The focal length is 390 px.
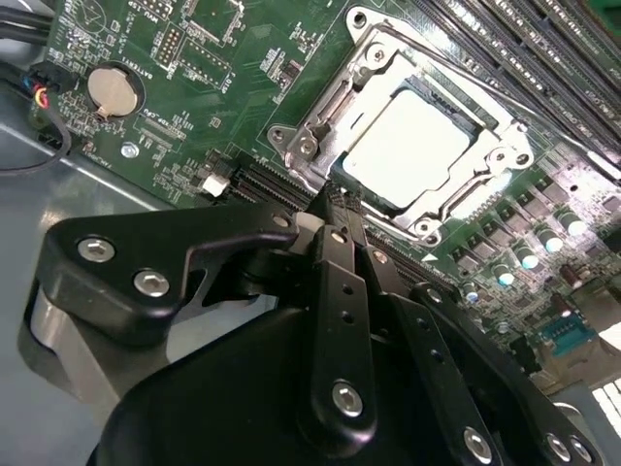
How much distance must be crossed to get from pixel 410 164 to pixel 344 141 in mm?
31

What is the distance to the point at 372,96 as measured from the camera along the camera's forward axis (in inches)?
5.94

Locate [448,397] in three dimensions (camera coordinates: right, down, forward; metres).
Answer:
(0.026, 0.031, 0.072)

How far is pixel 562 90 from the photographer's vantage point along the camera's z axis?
152 mm

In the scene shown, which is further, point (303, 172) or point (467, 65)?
point (303, 172)

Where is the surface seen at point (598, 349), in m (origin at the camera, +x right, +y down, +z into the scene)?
(0.161, 0.066, 0.211)

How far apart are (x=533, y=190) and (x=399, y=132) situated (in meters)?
0.074

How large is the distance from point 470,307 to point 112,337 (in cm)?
20.4

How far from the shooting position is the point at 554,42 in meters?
0.142

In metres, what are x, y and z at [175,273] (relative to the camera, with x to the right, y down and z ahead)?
(-0.026, 0.008, 0.075)

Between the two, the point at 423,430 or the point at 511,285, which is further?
the point at 511,285

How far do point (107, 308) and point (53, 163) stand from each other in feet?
0.407

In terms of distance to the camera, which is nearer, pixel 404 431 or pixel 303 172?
pixel 404 431

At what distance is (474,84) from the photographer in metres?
0.152

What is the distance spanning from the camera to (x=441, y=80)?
151 mm

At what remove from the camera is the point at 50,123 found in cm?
16.9

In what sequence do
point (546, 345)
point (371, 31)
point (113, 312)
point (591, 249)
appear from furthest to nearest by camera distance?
point (546, 345)
point (591, 249)
point (371, 31)
point (113, 312)

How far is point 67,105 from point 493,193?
0.646ft

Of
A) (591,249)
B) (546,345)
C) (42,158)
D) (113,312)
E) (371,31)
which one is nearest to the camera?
(113,312)

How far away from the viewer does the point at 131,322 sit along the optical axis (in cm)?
6.5

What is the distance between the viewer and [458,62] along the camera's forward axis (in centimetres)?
14.8

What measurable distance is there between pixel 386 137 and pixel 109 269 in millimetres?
123

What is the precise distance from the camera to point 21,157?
0.533 ft
